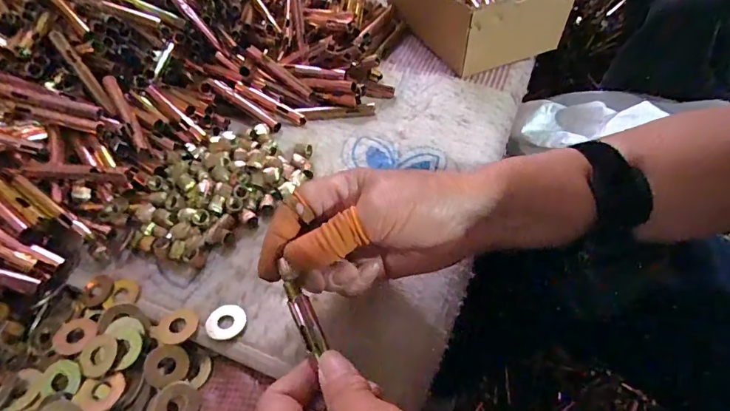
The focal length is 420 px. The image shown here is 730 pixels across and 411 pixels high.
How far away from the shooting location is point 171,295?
0.288 meters

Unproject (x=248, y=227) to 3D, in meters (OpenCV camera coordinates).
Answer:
(-0.087, 0.016, 0.319)

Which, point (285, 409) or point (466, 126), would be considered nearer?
point (285, 409)

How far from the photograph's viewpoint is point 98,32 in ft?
1.299

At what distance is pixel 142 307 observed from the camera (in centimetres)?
28.1

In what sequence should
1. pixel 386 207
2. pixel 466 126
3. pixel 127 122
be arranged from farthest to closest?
pixel 466 126 > pixel 127 122 > pixel 386 207

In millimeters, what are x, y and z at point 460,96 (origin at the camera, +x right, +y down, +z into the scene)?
(97, -110, 430)

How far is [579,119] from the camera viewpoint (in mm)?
428

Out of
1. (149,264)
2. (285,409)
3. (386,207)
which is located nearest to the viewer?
(285,409)

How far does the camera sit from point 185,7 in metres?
0.437

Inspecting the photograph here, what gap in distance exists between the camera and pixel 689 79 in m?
0.483

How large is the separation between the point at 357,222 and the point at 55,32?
0.331m

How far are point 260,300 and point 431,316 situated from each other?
11.6cm

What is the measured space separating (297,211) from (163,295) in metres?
0.119

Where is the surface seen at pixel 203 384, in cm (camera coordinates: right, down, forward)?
(-9.7, 10.8, 25.5)

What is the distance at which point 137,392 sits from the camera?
0.250 metres

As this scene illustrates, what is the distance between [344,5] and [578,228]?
406 mm

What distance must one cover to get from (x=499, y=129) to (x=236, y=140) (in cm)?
24.6

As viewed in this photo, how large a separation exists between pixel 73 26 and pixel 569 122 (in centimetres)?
48.2

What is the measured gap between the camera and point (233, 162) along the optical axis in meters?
0.345

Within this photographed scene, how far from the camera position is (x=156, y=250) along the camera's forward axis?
0.308 meters

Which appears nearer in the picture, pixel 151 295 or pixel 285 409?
pixel 285 409

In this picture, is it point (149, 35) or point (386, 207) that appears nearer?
point (386, 207)
